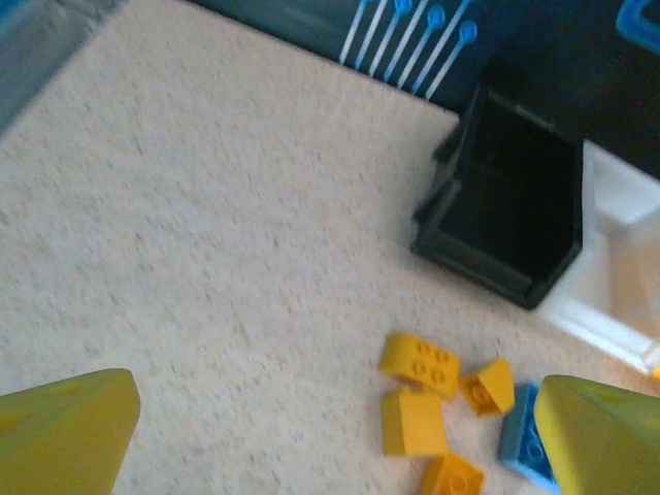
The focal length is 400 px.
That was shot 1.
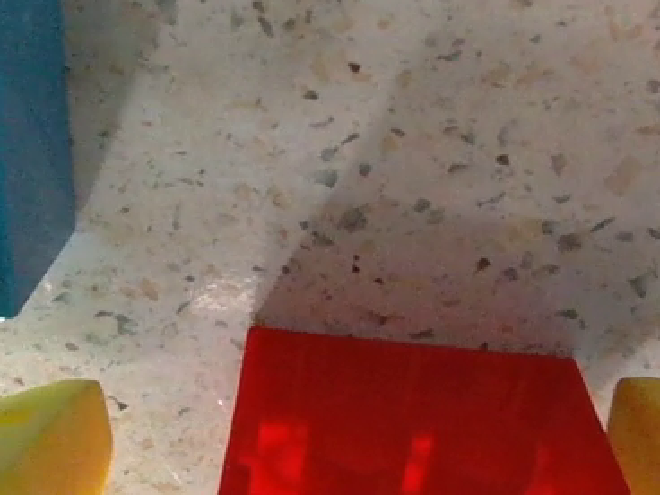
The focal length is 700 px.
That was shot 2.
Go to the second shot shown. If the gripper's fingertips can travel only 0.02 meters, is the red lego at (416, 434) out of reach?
no

